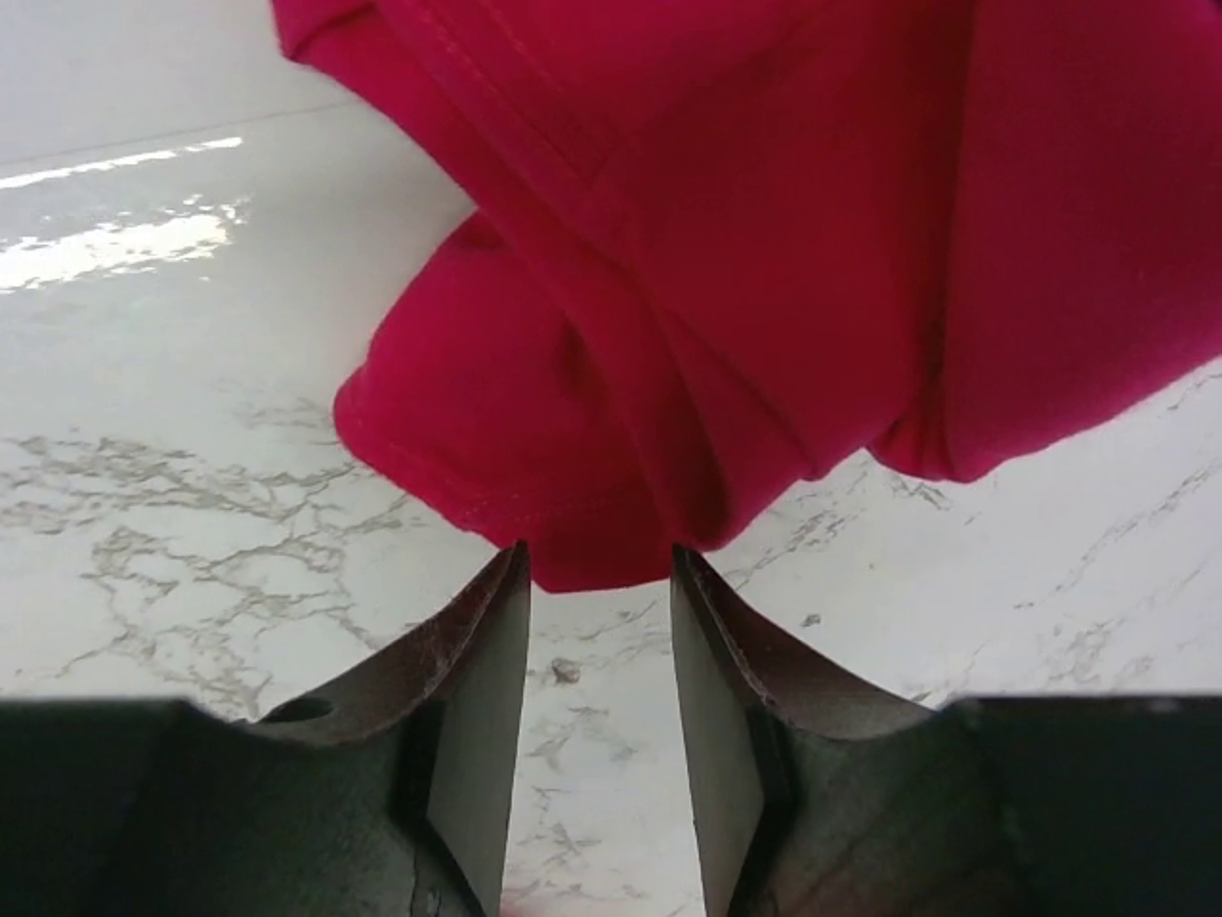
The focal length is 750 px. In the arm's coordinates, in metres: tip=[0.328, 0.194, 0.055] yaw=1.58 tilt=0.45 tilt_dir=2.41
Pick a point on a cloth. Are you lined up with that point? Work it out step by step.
Cloth: at (778, 237)
Where the gripper would land: (593, 554)
Offset right in the picture ≈ 0.026 m
Offset up in the picture ≈ 0.066 m
Picture right, in the arm's axes = (cos(yaw), sin(yaw)) = (cos(1.58), sin(1.58)) = (-0.009, 1.000)
Picture up, in the arm's axes = (-sin(yaw), cos(yaw)) = (-1.000, -0.009)
Move = offset right × picture right + offset up × picture up = 0.026 × (-0.009, 1.000) + 0.066 × (-1.000, -0.009) = (-0.066, 0.025) m
Goal = tip + move = (0.328, 0.194) + (-0.066, 0.025) = (0.262, 0.219) m
Distance to move = √((-0.066)² + 0.025²) = 0.071 m
Lined up (within 0.02 m)? 0.071 ≥ 0.02, so no
